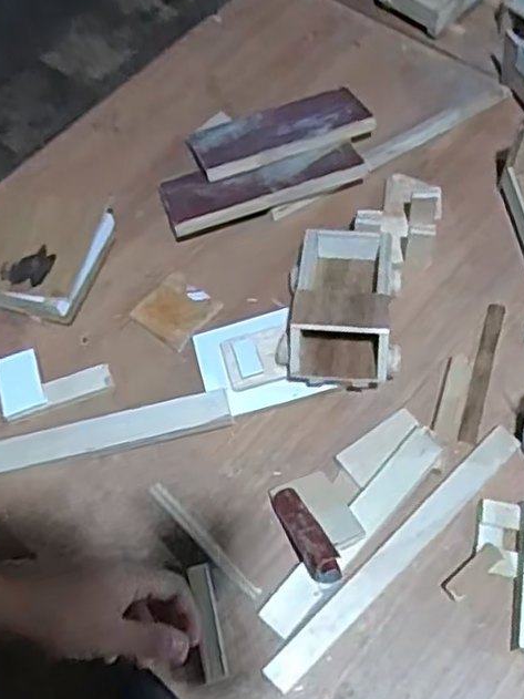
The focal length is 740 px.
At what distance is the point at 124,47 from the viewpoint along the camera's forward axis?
1947mm

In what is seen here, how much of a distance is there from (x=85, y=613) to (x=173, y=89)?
0.699m

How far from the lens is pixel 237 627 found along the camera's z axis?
25.50 inches

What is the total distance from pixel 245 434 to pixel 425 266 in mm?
278

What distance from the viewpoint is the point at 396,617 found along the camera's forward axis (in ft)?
2.109

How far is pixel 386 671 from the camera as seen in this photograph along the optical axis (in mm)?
625

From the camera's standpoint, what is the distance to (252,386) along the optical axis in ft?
2.433

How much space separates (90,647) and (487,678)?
0.349m

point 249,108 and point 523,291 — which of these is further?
point 249,108

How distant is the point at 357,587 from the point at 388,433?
0.146m

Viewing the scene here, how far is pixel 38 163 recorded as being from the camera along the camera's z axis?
0.907m

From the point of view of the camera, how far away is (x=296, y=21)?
3.428 ft

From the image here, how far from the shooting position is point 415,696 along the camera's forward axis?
61.5 centimetres

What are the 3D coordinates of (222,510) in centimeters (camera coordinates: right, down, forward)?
(-3.8, 15.3, 70.4)

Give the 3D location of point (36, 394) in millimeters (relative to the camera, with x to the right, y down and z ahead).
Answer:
(-228, 46, 753)

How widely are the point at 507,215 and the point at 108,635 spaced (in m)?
0.622

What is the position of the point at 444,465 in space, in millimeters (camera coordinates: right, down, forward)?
(174, 111, 699)

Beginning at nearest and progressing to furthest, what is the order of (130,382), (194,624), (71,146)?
1. (194,624)
2. (130,382)
3. (71,146)

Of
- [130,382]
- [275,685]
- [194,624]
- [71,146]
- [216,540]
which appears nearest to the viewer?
[194,624]

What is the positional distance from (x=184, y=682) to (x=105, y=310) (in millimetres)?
389

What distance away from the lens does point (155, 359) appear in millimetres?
780

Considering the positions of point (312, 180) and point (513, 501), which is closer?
point (513, 501)

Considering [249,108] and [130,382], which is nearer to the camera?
[130,382]
